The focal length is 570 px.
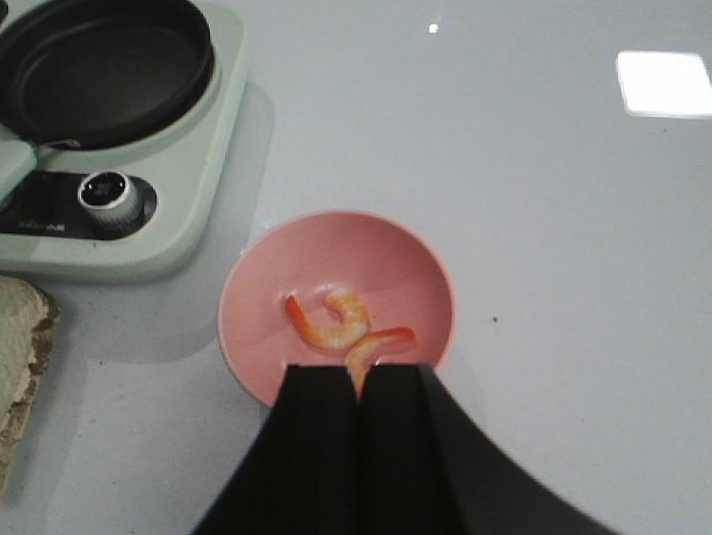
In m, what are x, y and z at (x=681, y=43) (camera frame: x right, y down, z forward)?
(0.289, -0.199, 0.510)

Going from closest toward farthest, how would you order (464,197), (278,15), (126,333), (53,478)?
(53,478)
(126,333)
(464,197)
(278,15)

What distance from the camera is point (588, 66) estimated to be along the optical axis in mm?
498

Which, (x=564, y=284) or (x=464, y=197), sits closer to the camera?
(x=564, y=284)

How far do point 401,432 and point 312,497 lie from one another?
22 millimetres

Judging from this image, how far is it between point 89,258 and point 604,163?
0.37m

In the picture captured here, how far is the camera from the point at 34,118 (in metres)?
0.40

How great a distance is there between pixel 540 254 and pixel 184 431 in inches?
10.34

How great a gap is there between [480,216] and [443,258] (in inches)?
1.82

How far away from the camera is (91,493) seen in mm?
333

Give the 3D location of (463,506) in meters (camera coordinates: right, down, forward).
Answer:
(0.013, 0.029, 0.072)

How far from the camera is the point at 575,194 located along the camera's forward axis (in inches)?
16.90

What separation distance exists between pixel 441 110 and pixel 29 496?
0.40m

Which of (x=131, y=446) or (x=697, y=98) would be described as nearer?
(x=131, y=446)

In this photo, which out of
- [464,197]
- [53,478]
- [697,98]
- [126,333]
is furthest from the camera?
[697,98]

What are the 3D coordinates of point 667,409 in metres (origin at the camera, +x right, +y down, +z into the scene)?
(0.185, 0.084, 0.348)

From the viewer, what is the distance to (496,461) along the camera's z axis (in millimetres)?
82

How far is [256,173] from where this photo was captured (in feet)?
1.47

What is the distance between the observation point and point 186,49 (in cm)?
44.1

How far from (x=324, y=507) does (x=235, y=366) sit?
24.3 centimetres

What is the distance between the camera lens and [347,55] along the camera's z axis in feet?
1.69

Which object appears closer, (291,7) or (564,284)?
(564,284)

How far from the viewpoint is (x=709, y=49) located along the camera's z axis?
0.51 m
